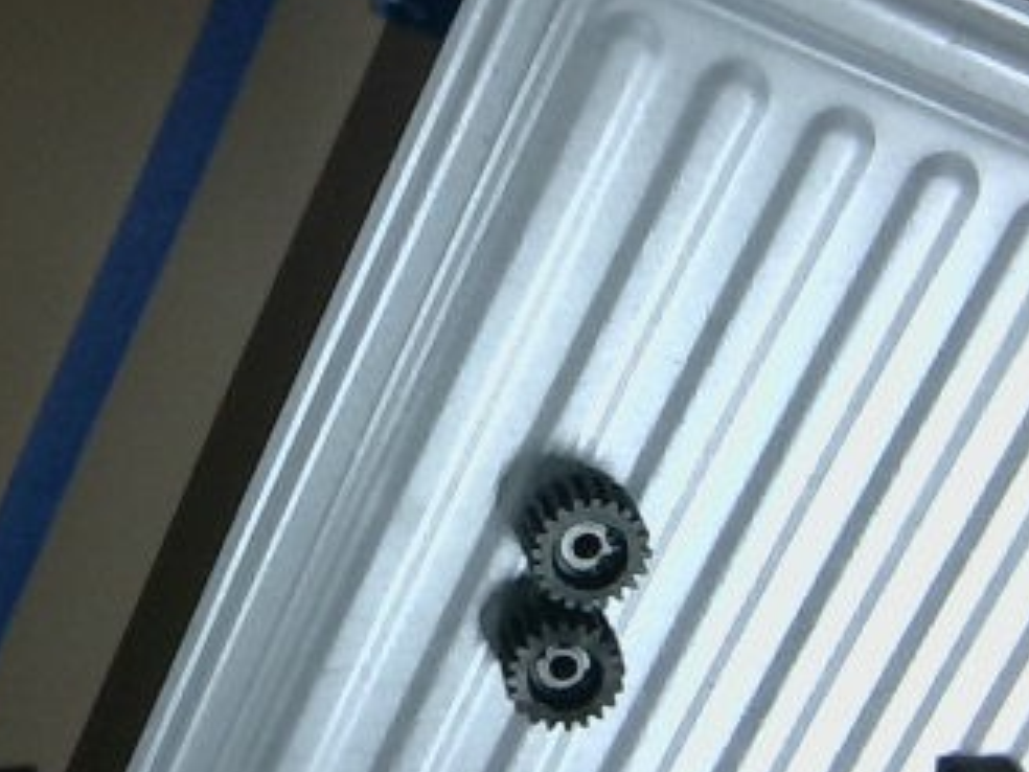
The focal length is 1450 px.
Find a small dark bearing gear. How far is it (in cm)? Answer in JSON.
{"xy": [563, 654], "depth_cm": 26.2}
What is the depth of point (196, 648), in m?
0.261
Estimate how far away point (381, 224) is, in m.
0.246
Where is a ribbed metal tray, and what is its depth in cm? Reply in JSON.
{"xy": [952, 318], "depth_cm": 25.4}
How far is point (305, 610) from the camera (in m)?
0.264
